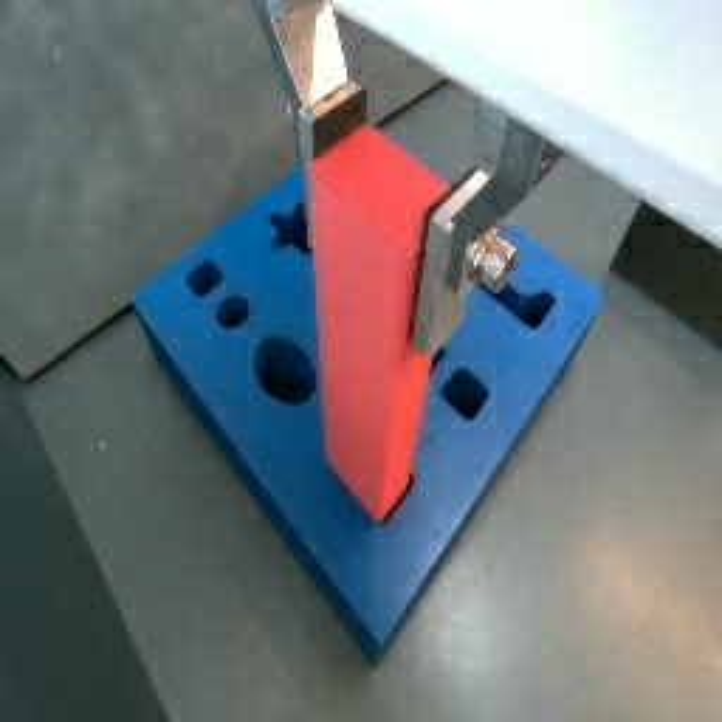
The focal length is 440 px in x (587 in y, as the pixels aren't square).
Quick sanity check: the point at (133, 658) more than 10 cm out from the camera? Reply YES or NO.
YES
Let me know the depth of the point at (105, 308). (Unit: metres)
0.342 m
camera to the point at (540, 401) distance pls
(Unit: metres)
0.268 m
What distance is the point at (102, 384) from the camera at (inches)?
12.7 in
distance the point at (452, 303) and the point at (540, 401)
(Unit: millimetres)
164 mm
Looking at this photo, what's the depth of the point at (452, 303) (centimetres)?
13.0 cm
